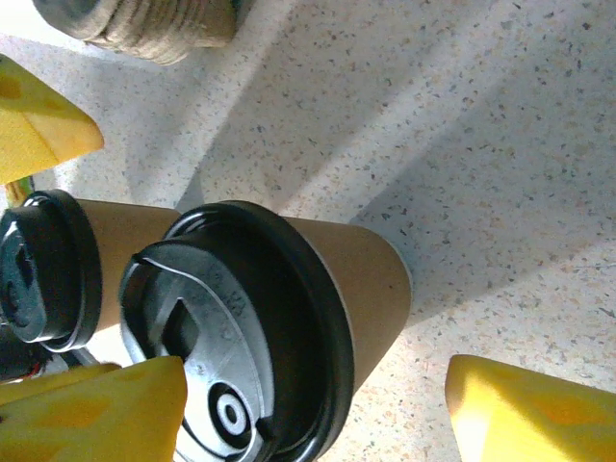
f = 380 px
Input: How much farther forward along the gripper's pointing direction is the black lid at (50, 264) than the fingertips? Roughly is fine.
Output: ~8 cm.
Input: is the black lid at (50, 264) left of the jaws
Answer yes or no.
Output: Yes.
